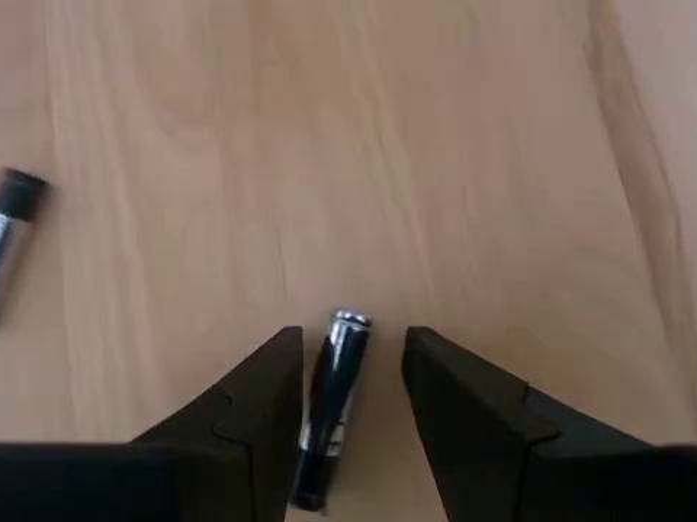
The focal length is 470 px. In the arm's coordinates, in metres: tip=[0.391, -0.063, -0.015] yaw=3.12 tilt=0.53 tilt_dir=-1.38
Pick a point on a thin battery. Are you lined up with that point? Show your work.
Thin battery: at (330, 392)
Going straight down, the gripper lands at: (365, 347)
Error right in the picture: about -0.007 m
Error up in the picture: about -0.009 m
Picture right, in the arm's axes = (cos(yaw), sin(yaw)) = (cos(3.12), sin(3.12)) = (-1.000, 0.022)
Picture up, in the arm's axes = (-sin(yaw), cos(yaw)) = (-0.022, -1.000)
Move = error right * picture right + error up * picture up = -0.007 * (-1.000, 0.022) + (-0.009) * (-0.022, -1.000) = (0.007, 0.009) m
Goal = tip + move = (0.391, -0.063) + (0.007, 0.009) = (0.398, -0.054) m
Length of the move = sqrt(0.007^2 + 0.009^2) = 0.011 m
Lined up (within 0.02 m)? 0.011 < 0.02, so yes
